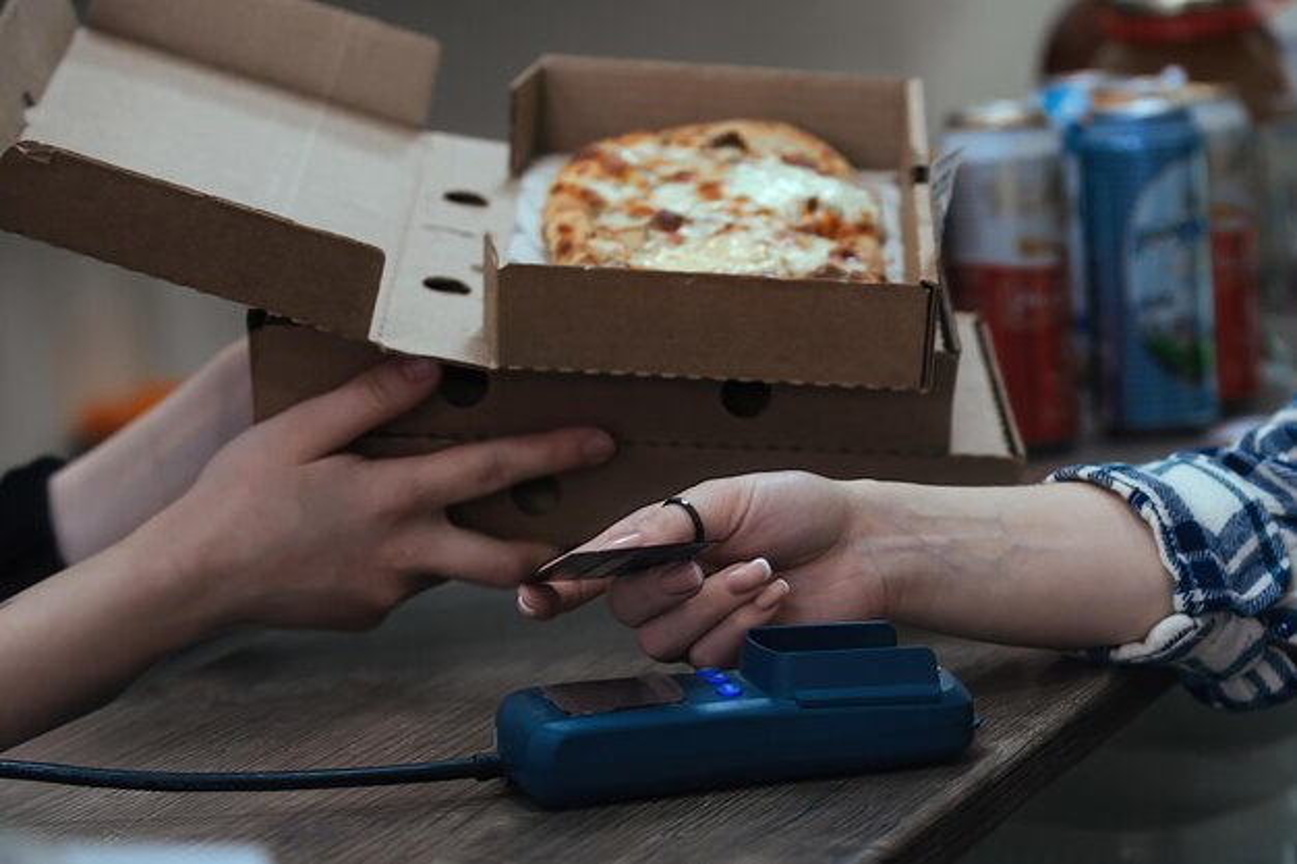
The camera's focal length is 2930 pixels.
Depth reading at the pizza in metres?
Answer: 1.3 m
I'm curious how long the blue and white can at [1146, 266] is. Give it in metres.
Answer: 0.2 m
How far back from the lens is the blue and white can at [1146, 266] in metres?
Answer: 1.6 m
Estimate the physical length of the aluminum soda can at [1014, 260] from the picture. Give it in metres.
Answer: 0.2 m
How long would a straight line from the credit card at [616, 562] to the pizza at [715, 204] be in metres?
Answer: 0.3 m
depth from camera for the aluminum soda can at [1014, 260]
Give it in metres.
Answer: 1.5 m
